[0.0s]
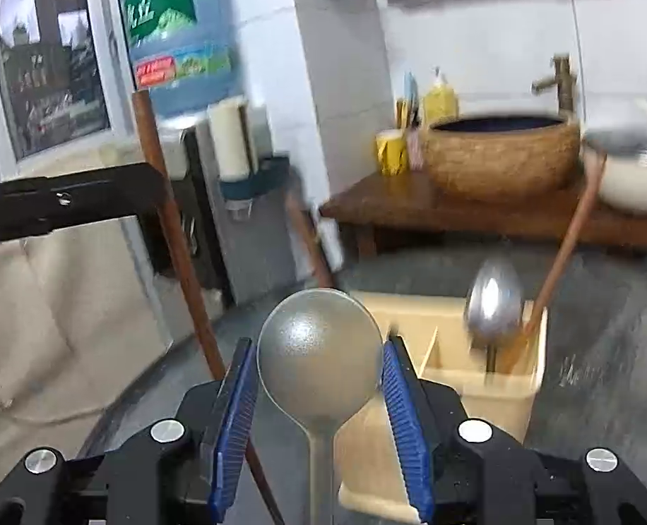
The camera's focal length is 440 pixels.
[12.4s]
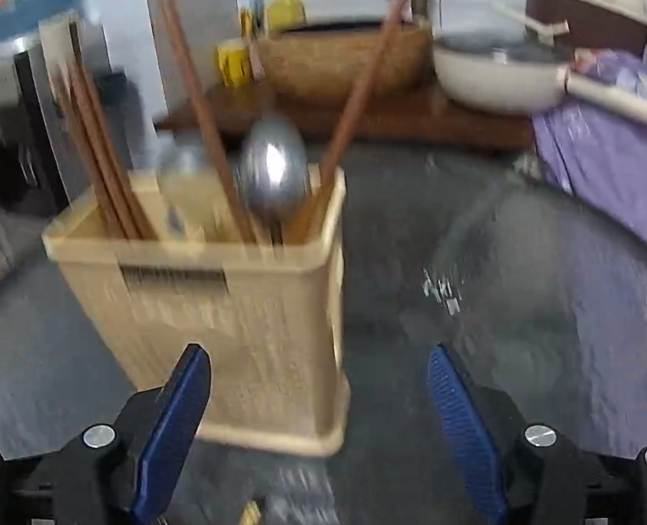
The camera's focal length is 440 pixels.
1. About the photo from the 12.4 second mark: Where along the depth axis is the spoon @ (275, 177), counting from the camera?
0.209 m
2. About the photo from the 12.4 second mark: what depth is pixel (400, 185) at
0.536 m
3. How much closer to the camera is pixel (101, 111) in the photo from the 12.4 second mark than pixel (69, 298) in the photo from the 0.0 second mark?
0.816 m
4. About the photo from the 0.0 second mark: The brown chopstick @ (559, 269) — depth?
0.229 m
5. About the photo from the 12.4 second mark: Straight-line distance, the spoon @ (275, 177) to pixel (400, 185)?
0.353 m
